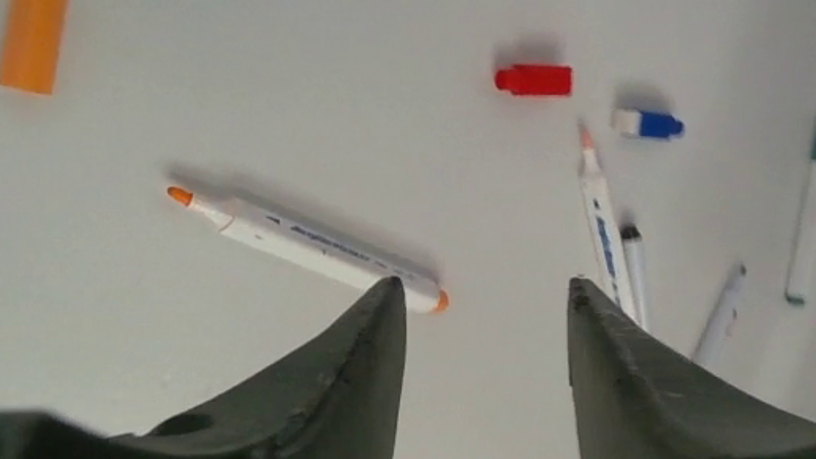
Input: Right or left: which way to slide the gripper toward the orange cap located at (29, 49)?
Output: It's left for the orange cap located at (29, 49).
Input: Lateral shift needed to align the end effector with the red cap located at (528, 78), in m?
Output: Around 0.017 metres to the right.
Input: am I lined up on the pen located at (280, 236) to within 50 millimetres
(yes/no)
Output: no
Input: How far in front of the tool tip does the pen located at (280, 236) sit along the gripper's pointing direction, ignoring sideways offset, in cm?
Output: The pen located at (280, 236): 6.2 centimetres.
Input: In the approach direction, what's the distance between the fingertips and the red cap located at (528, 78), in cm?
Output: It's 13.6 centimetres.
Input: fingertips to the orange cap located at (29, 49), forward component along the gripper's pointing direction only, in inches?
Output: The orange cap located at (29, 49): 2.7 inches.
